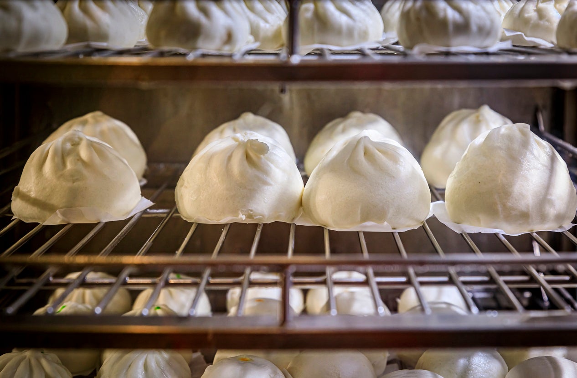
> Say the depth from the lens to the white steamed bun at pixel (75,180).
24.0in
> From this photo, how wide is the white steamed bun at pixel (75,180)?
3.7in
